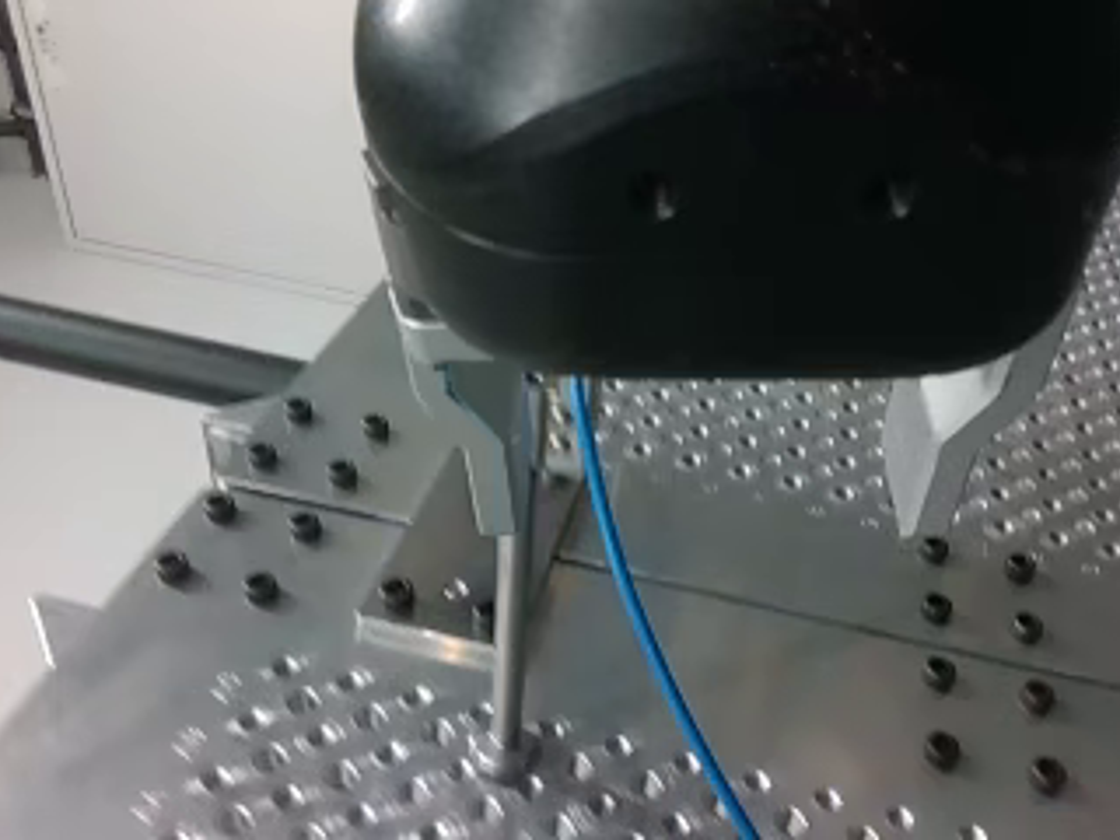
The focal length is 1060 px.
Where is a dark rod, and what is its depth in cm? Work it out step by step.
Location: (173, 365)
Endpoints: (77, 372), (89, 318)
Apparent size = √((89 − 77)² + (372 − 318)²) = 55 px
Real size ≈ 2.6 cm
Distance from the camera = focal length × real size ÷ apparent size = 1060 × 2.6 ÷ 55 = 50.1 cm
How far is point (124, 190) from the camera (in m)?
1.737
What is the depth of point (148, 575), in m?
0.340
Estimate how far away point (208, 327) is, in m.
1.683
